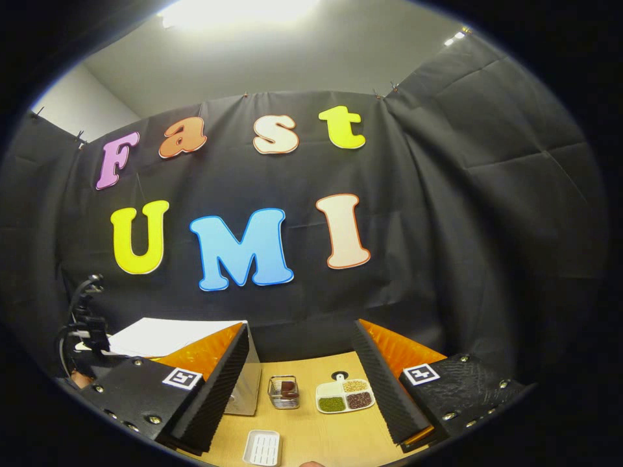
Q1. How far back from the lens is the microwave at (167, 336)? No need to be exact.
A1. Around 39 cm.

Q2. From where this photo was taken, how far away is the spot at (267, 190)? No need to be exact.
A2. The depth is 73 cm.

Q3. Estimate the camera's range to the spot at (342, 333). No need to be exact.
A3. Estimated at 69 cm.

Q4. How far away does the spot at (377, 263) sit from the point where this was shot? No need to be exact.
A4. Approximately 76 cm.

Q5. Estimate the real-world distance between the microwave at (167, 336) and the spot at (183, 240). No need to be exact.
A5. Straight line: 39 cm.

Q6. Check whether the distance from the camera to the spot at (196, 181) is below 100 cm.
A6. yes

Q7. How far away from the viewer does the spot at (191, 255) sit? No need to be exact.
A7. Its depth is about 64 cm.

